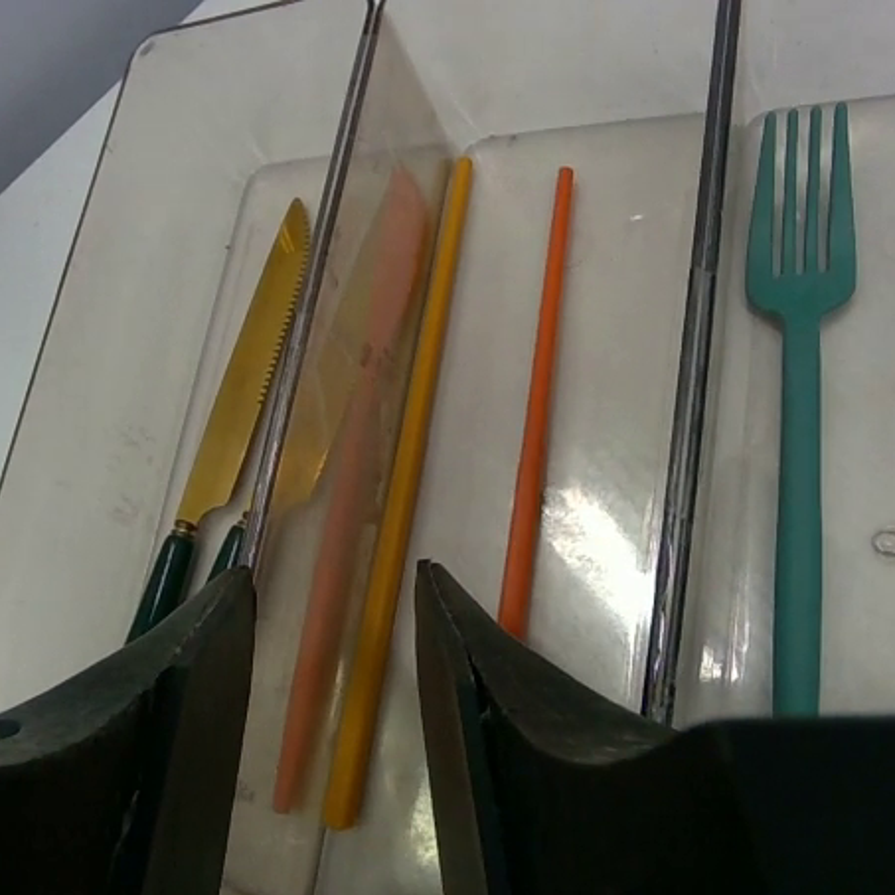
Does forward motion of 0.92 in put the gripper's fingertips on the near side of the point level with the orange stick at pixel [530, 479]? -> Yes
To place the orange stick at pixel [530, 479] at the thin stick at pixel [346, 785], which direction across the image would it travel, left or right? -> left
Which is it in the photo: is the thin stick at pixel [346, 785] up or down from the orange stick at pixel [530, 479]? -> down
